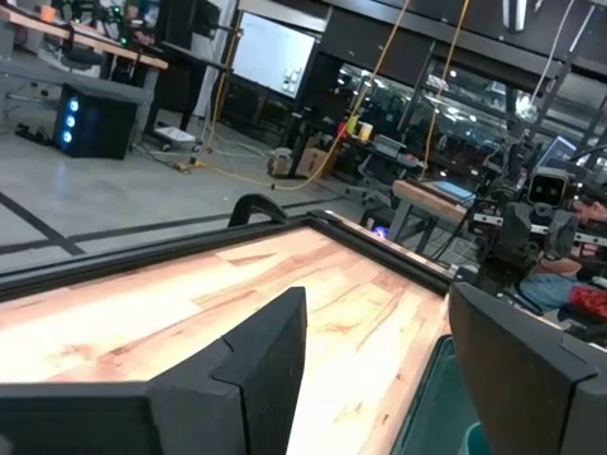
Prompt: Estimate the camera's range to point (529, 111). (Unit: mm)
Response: ~3835 millimeters

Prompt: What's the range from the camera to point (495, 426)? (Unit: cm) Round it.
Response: ~8 centimeters

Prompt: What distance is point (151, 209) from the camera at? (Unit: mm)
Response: ~2852 millimeters

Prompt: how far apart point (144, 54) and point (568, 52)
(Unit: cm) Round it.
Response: ~376 centimeters

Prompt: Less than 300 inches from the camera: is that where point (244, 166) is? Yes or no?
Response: yes

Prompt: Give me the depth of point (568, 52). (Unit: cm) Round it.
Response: ~357 centimeters

